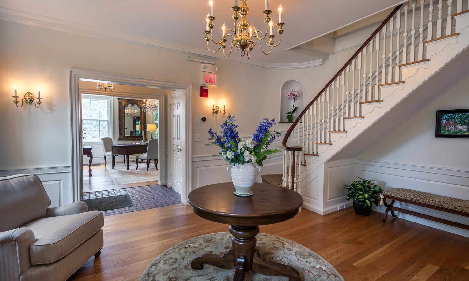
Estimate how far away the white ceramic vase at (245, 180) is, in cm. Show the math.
Opposite edges: (227, 168), (260, 168)
Actual size ~ 28.8 cm
Size in pixels = 260 - 227 = 33 px
Focal length ~ 230 px
Distance from the camera = focal length * actual size / size in pixels = 230 * 28.8 / 33 = 200.7 cm
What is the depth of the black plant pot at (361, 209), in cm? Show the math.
Opposite edges: (352, 205), (371, 210)
Actual size ~ 29.9 cm
Size in pixels = sqrt((371 - 352)**2 + (210 - 205)**2) = 20 px
Distance from the camera = focal length * actual size / size in pixels = 230 * 29.9 / 20 = 343.9 cm
